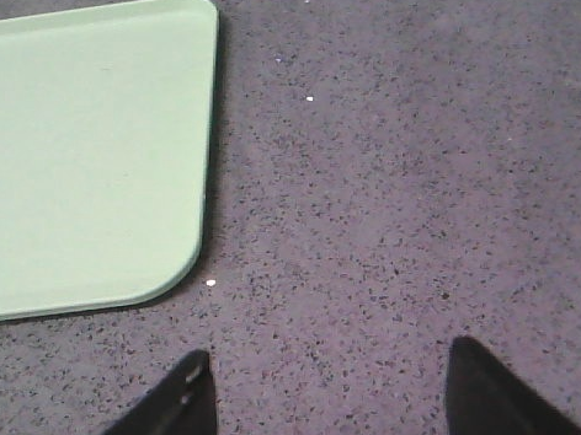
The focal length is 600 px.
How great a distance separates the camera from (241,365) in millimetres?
276

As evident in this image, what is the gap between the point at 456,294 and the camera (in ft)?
0.907

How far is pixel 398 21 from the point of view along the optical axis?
16.37 inches

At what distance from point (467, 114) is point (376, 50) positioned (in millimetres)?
87

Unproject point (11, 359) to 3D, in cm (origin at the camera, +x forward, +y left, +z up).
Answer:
(30.4, 13.4, -6.9)

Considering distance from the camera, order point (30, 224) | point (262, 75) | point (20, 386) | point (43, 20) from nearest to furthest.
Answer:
1. point (20, 386)
2. point (30, 224)
3. point (262, 75)
4. point (43, 20)

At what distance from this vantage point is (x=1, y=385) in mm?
296

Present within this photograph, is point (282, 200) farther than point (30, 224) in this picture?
No

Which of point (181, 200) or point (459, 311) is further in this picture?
point (181, 200)

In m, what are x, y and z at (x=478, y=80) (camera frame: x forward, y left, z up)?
(0.363, -0.115, 0.084)

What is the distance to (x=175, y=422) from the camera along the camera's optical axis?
0.294 ft

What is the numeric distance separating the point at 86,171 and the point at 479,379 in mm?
323

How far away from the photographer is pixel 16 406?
287 mm

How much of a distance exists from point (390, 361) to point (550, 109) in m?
0.179

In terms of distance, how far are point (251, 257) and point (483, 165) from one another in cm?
13.4

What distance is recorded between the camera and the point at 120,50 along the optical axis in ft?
1.476

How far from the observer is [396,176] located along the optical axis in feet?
1.079

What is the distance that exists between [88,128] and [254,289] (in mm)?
176

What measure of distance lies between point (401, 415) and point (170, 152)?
210 mm

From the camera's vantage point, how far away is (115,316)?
30.7 cm

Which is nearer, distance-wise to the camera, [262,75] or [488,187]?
[488,187]

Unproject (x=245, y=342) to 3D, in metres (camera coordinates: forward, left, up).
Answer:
(0.283, 0.021, -0.058)

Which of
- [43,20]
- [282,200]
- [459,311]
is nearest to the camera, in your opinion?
[459,311]
